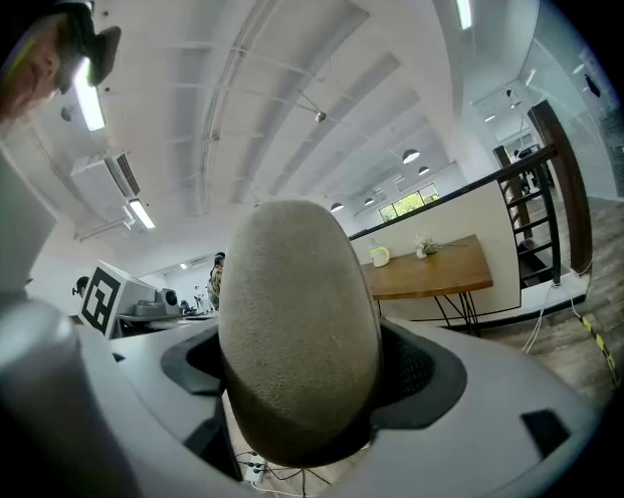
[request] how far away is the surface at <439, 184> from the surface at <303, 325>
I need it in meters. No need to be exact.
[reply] 7.26m
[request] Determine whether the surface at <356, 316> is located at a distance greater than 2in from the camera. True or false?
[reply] True
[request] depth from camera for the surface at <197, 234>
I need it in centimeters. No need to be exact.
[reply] 403cm
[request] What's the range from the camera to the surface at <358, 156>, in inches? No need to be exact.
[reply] 172in
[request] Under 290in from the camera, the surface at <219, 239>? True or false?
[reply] True
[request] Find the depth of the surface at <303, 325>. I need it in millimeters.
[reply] 80mm
